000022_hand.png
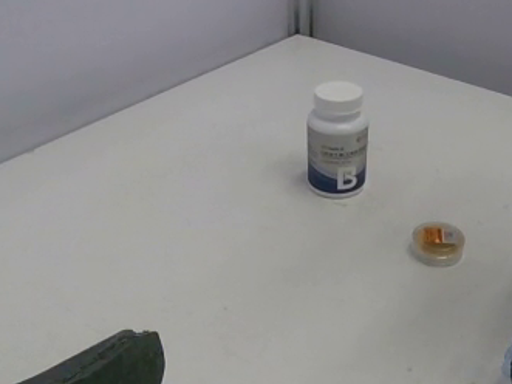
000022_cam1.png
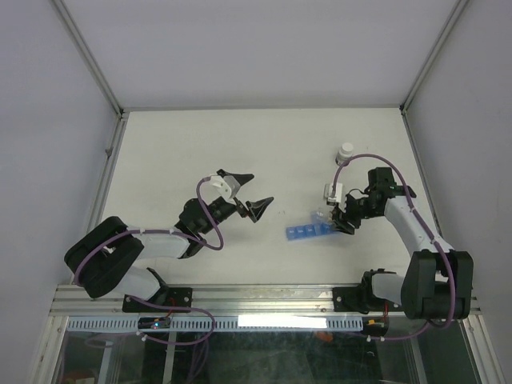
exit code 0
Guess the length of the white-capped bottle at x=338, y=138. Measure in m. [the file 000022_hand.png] approx. 0.094 meters
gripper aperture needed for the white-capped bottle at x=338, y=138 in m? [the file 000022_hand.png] approx. 0.049 meters
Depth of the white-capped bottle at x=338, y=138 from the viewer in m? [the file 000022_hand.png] approx. 0.483 meters
